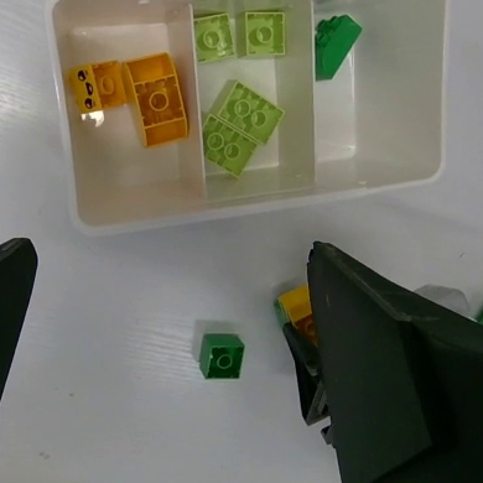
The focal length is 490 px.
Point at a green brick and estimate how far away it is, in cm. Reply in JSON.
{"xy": [221, 351], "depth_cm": 41.6}
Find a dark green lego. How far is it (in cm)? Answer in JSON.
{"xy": [338, 32], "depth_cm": 37.5}
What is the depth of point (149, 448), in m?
0.438
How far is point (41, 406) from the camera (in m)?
0.404
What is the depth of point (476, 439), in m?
0.060
